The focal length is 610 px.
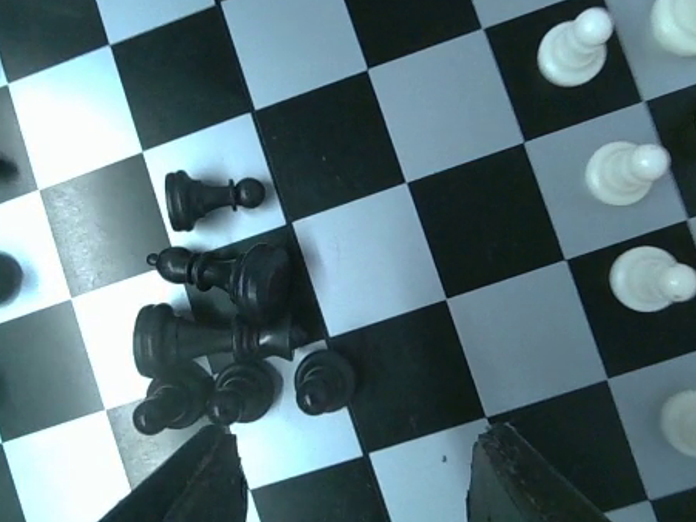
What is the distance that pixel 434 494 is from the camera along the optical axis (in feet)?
0.51

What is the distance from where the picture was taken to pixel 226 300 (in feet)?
0.52

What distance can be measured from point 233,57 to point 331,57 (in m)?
0.03

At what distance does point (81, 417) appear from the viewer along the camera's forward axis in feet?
0.54

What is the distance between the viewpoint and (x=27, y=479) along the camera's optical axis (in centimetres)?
16.6

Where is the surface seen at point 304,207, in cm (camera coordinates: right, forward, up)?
(-1.1, 15.8, 1.4)

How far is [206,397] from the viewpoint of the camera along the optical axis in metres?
0.16

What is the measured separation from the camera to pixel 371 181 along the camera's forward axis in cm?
15.6

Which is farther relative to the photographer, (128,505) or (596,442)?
(596,442)

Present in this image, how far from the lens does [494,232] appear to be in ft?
0.50

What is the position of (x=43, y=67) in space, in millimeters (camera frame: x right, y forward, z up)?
(-85, 165, 54)

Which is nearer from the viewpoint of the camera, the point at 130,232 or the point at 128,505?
the point at 128,505

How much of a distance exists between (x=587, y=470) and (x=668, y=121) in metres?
0.09

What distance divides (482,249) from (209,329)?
0.07 m

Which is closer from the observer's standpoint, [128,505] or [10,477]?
[128,505]

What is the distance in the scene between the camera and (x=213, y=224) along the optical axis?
0.16 meters

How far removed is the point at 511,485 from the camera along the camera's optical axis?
2.76 inches

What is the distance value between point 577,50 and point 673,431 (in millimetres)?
93

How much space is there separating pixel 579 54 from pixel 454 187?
0.04 m

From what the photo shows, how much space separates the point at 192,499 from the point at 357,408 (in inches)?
3.66

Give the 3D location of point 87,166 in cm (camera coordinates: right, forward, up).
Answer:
(-7.1, 16.4, 2.6)
